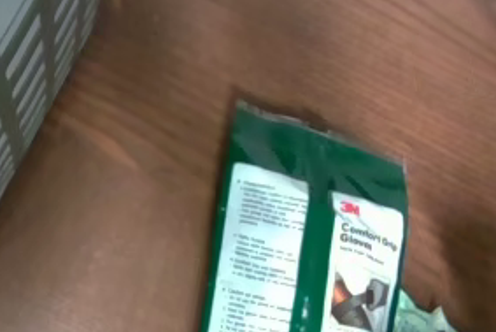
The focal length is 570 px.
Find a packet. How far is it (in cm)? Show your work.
Location: (311, 223)
Edges: (207, 300), (393, 321)
Span in pixels = √((393 - 207)² + (321 - 300)²) = 187 px
Real span ≈ 11.8 cm
Distance = focal length · real span / span in pixels = 570 · 11.8 / 187 = 36.0 cm
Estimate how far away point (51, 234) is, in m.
0.38
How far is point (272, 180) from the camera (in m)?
0.37
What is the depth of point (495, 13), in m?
0.47
